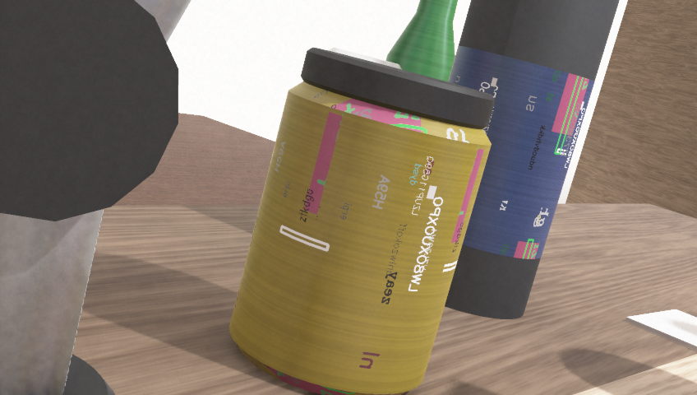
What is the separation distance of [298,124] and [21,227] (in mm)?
170

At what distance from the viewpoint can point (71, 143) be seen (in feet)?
0.63

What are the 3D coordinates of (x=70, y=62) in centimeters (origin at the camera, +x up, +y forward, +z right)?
(2.8, 18.7, -5.8)

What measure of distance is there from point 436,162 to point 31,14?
193mm

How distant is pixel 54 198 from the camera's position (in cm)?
19.3

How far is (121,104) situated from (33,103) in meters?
0.02

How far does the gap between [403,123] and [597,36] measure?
238 mm

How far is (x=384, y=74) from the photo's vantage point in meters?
0.34

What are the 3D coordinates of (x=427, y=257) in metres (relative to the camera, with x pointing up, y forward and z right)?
(-0.024, 0.358, 0.032)

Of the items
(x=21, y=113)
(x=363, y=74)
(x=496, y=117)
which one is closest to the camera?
(x=21, y=113)

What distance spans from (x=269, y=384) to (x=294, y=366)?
0.01 meters

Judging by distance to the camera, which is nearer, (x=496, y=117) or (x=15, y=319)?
(x=15, y=319)

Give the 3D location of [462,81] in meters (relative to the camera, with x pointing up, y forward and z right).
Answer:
(0.070, 0.546, 0.069)

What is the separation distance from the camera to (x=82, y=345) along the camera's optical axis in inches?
13.79

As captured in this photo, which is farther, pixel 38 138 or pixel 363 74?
pixel 363 74

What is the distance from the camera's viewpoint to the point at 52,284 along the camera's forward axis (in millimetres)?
209

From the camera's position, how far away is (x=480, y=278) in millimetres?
544

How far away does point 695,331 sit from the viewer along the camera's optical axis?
2.135 feet

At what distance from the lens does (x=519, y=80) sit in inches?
20.66

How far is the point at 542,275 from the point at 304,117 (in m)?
0.42

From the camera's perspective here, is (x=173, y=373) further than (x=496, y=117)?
No

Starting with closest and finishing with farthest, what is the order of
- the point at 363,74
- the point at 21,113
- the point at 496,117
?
1. the point at 21,113
2. the point at 363,74
3. the point at 496,117

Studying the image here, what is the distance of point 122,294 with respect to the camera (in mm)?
420
